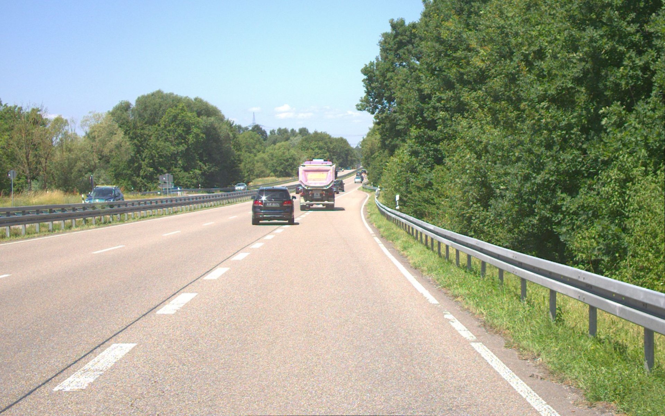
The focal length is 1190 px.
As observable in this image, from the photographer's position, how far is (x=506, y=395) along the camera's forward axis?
911 cm

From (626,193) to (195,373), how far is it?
36.8 feet

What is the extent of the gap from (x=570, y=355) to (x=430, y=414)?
2445 mm

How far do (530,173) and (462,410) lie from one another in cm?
1349

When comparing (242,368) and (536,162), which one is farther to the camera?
(536,162)

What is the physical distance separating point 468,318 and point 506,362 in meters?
3.84

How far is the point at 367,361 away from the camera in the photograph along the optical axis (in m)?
10.9

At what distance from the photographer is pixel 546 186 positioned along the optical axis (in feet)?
70.9

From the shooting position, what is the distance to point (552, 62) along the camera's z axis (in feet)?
75.1

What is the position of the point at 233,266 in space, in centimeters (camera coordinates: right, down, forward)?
(-194, 125, 2392)

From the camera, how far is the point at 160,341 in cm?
1228

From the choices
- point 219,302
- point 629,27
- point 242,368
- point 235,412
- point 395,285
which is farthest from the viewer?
point 629,27

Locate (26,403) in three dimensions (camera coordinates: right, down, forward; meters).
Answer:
(-2.18, 1.42, 8.53)

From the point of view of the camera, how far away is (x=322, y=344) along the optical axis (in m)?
12.1

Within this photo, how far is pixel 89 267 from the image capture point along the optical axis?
23915 millimetres

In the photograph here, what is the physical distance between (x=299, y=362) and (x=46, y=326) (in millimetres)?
4007

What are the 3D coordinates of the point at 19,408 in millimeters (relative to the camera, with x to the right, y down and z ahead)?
(-2263, 1480, 8633)

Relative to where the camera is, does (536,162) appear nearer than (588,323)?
No

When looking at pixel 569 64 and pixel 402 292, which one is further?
pixel 569 64

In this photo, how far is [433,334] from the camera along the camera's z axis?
42.5ft

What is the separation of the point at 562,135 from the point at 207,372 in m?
16.1

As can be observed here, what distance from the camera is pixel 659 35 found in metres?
23.2

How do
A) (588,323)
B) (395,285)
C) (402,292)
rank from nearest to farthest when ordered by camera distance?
(588,323)
(402,292)
(395,285)
